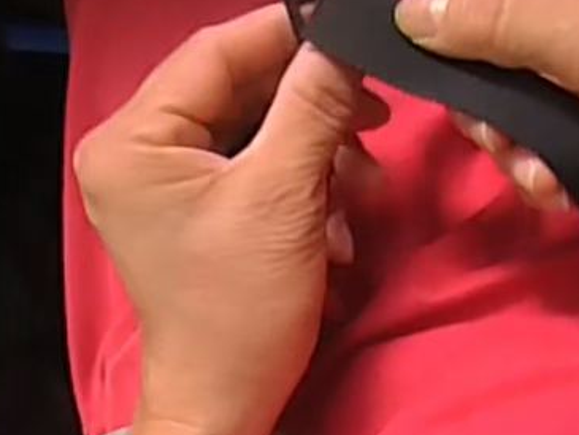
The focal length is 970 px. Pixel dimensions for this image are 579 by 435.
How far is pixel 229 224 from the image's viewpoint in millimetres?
269

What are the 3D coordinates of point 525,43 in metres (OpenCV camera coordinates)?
(0.060, -0.044, 0.244)

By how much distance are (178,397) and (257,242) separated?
0.05 meters

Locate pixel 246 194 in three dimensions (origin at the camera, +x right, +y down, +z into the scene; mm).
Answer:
(-11, -6, 271)

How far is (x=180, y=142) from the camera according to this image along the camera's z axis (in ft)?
0.91

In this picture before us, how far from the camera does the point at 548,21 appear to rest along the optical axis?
23.9 cm

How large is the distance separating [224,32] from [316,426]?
126 mm

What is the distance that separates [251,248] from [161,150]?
0.04 metres

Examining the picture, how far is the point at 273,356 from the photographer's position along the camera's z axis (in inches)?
10.67

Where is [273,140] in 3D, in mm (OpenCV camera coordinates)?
(-4, -21, 275)

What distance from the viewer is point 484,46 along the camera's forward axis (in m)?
0.25

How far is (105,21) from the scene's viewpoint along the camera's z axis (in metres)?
0.38

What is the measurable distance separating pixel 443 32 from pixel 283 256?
2.91 inches

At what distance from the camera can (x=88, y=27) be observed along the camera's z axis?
1.274ft

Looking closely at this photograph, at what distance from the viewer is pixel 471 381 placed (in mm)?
264

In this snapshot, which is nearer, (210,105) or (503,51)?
(503,51)

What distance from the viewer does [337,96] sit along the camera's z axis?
0.915ft

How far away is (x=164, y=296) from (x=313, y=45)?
3.19 inches
